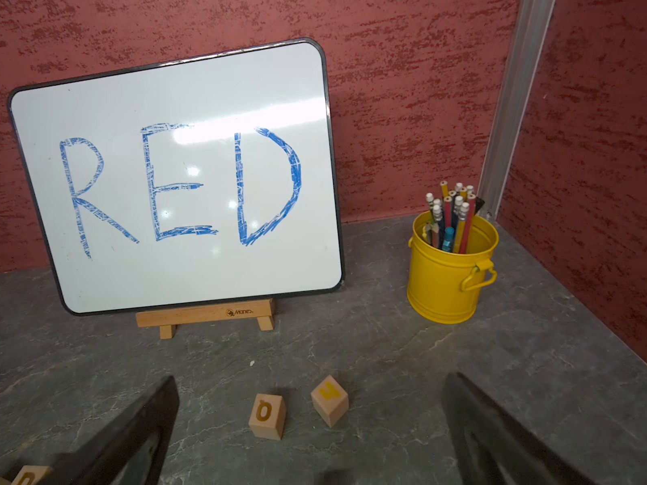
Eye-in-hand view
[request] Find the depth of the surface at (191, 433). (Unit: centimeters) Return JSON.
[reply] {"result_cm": 30.2}
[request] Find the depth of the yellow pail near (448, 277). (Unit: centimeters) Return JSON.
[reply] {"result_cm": 33.5}
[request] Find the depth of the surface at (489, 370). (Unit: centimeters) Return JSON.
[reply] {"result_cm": 33.0}
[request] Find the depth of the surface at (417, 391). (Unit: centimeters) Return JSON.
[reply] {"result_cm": 31.8}
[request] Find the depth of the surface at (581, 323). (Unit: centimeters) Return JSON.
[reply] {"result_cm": 36.5}
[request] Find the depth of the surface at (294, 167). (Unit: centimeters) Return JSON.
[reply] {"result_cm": 34.6}
